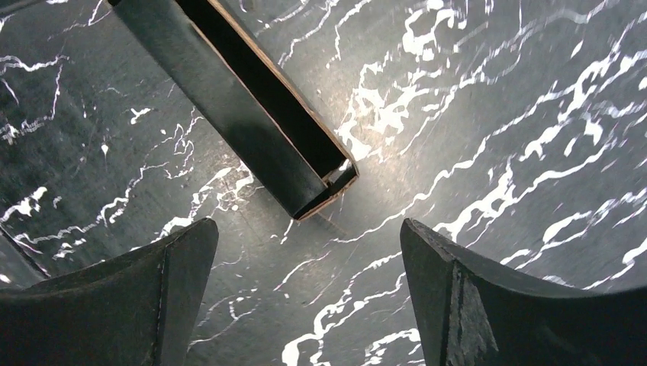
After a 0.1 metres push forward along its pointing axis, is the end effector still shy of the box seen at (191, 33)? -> no
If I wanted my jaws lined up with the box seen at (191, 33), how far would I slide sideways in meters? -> For the box seen at (191, 33): 0.049 metres to the left.
